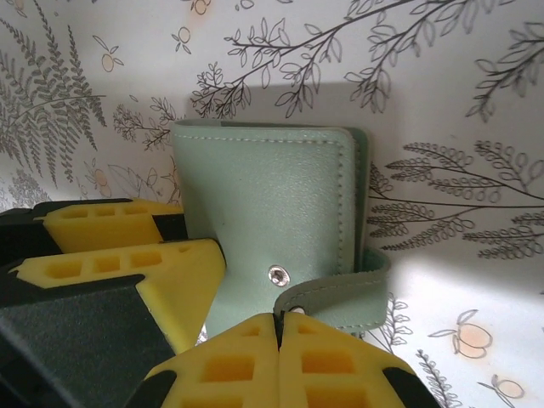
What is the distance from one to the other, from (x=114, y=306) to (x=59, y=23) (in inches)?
5.91

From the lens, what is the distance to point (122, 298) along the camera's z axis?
0.095 metres

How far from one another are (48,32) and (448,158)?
0.198 meters

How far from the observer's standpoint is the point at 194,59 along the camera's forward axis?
0.417 ft

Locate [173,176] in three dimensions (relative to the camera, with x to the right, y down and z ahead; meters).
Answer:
(-0.048, -0.013, 0.157)

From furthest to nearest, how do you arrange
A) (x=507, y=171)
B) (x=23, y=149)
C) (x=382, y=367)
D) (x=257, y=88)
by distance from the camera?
(x=23, y=149), (x=257, y=88), (x=507, y=171), (x=382, y=367)

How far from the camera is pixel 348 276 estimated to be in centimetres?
10.0

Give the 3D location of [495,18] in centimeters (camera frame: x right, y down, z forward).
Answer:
(5.2, -4.4, 7.7)

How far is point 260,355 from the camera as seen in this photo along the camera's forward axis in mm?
69

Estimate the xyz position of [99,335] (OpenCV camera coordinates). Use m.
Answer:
(-0.050, 0.038, 0.095)

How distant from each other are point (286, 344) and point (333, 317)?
0.117 feet

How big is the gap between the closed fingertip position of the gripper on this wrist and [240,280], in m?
0.039

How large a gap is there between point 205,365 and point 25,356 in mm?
57

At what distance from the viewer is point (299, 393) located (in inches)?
2.19

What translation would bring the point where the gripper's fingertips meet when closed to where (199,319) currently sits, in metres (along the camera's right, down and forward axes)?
(-0.028, 0.005, 0.023)

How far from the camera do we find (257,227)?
11.5 centimetres

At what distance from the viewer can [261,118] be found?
0.396 feet

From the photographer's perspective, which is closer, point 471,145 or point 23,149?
point 471,145

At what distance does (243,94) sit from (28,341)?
9.9 cm

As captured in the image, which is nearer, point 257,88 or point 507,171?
point 507,171

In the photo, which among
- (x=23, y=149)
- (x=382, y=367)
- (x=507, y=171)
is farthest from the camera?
(x=23, y=149)

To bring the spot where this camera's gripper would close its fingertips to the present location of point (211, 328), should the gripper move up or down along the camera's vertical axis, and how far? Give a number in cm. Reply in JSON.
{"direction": "down", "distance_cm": 2.2}

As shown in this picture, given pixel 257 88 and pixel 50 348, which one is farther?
pixel 257 88

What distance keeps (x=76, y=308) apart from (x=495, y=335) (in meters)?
0.124

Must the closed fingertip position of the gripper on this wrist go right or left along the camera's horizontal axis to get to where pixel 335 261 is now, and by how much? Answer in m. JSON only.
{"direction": "right", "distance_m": 0.018}

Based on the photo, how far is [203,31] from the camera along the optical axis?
121 mm

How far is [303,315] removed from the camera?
3.42 inches
